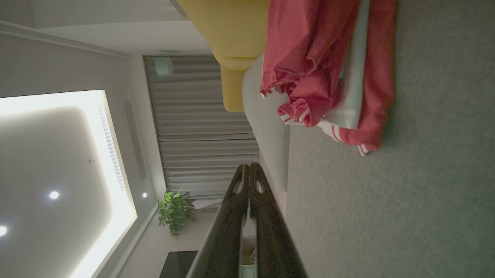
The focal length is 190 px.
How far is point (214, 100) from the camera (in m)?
3.64
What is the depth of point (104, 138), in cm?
250.4
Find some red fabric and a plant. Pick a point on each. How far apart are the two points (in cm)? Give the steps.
Red fabric: at (310, 23), depth ≈ 12.3 cm
Plant: at (176, 207), depth ≈ 342.3 cm
Gap in the image plane ≈ 168.5 cm
Depth gap = 342.3 − 12.3 = 330.0 cm
Total distance = √(gap in the image plane² + depth gap²) = √(168.5² + 330.0²) = 370.5 cm
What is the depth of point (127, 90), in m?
3.26
